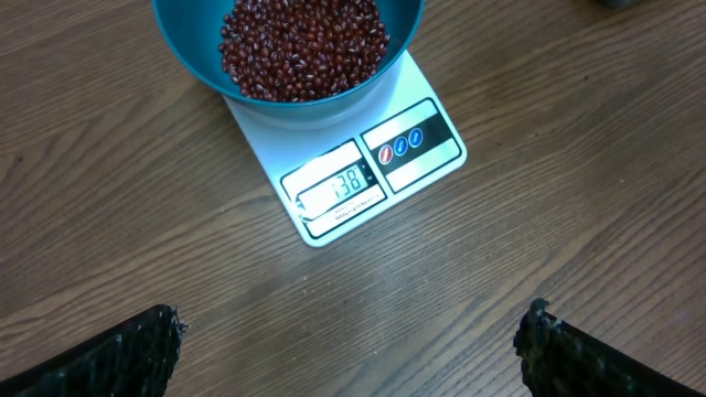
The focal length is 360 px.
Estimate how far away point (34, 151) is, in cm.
29.9
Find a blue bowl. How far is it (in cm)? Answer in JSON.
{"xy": [190, 18], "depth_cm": 24.5}
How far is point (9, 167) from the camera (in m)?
0.30
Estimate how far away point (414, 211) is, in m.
0.30
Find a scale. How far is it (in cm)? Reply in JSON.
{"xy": [349, 161], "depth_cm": 28.7}
